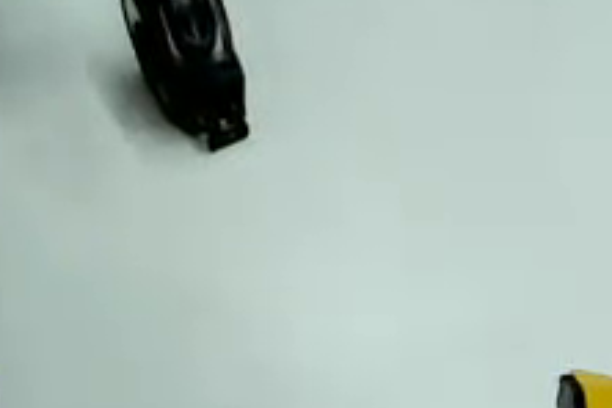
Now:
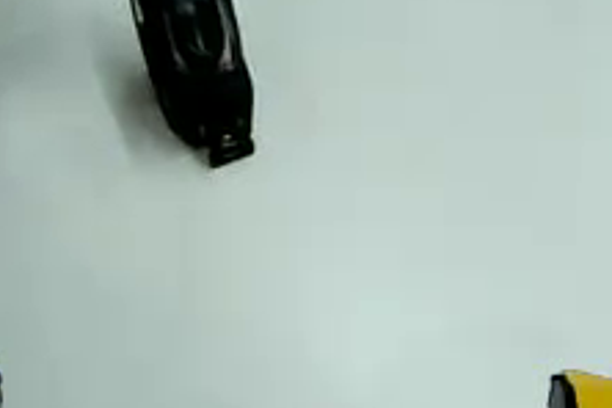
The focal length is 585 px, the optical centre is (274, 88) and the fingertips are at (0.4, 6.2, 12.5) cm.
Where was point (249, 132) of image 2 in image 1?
[243, 116]
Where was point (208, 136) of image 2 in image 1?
[204, 122]
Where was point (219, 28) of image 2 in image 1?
[211, 21]
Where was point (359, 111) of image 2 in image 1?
[343, 95]
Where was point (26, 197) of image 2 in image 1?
[33, 193]
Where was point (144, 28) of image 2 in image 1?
[137, 26]
